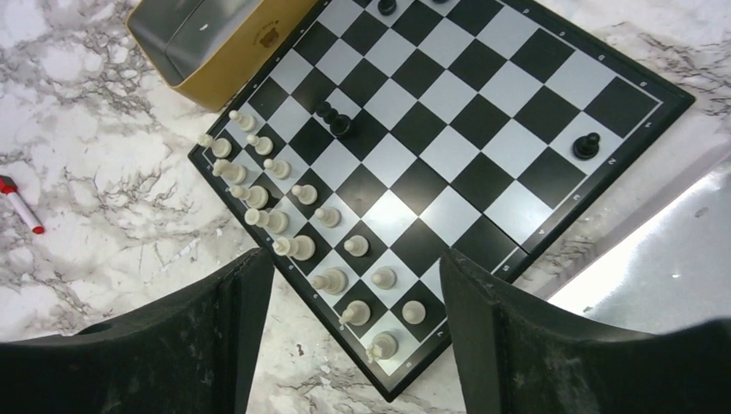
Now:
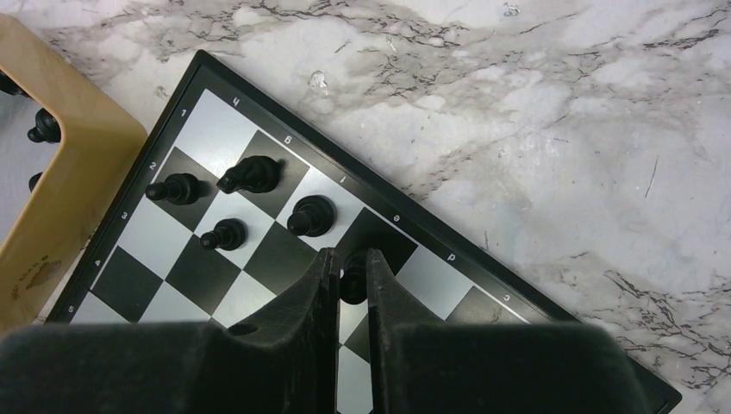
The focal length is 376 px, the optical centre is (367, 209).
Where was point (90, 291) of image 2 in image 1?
[292, 48]
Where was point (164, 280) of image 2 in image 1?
[339, 37]
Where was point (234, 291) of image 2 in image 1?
[382, 40]
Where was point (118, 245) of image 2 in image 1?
[317, 20]
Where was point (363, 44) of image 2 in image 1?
out of view
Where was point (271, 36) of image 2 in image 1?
out of view
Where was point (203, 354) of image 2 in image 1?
on the gripper
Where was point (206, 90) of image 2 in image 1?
out of view
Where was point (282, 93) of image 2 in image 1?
out of view
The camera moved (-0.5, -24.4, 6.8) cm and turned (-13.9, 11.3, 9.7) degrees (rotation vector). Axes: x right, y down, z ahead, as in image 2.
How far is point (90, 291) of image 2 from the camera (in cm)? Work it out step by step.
Same point in image 1: (292, 48)
Lens distortion: small
Corrected for the turn = (292, 48) rotated by (13.9, -11.3, -9.7) degrees = (150, -67)
Shift in y = -67 - 291 = -358 px
Pixels from centre = -67 - 209 = -276 px
Depth = (focal length * move down - pixels from centre * move ahead) / shift = (376 * (-24.4) - (-276) * 6.8) / (-358) = (-9174.4 - (-1876.8)) / (-358) = -7297.6 / (-358) = 20.4 cm
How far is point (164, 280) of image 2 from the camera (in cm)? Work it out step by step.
Same point in image 1: (339, 37)
Lens distortion: small
Corrected for the turn = (339, 37) rotated by (13.9, -11.3, -9.7) degrees = (207, -86)
Shift in y = -86 - 280 = -366 px
Pixels from centre = -86 - 209 = -295 px
Depth = (focal length * move down - pixels from centre * move ahead) / shift = (376 * (-24.4) - (-295) * 6.8) / (-366) = (-9174.4 - (-2006)) / (-366) = -7168.4 / (-366) = 19.6 cm
